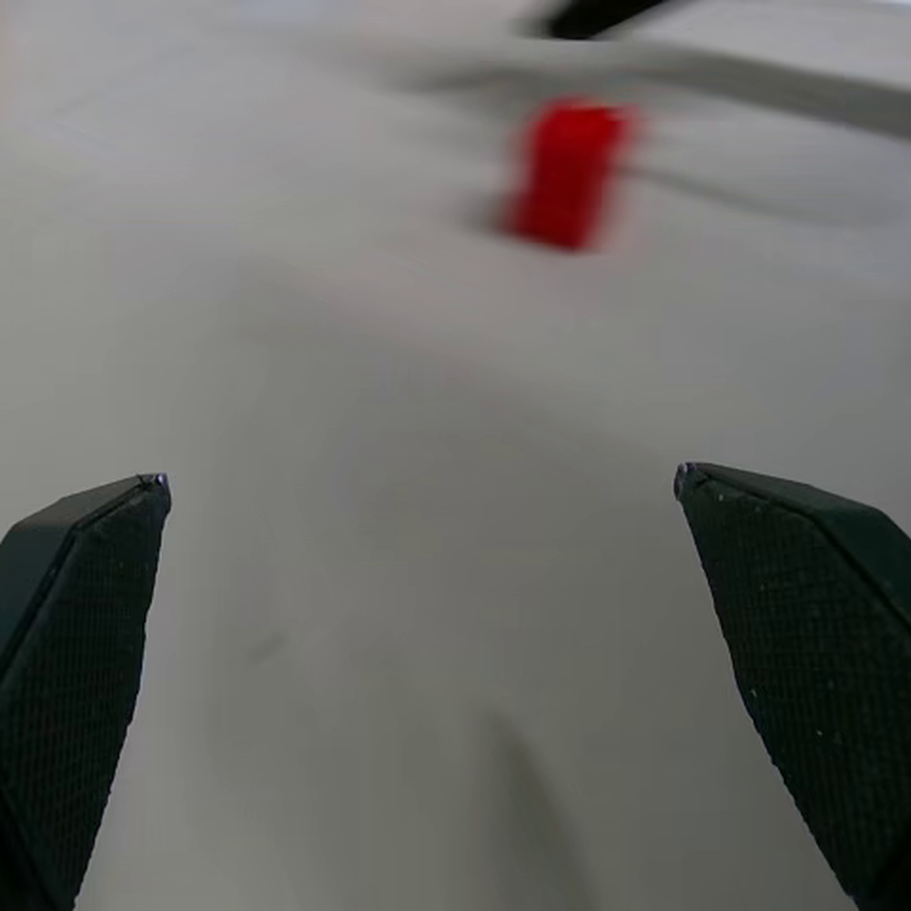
(1) How much jaw opening does the red cube require (centimetres)? No need to be exact. Spell it out.
Solution: three centimetres
(2) How far into the scene is the red cube, counting from the camera (centimetres)? No need to be exact. Spell it out.
Solution: twenty-four centimetres
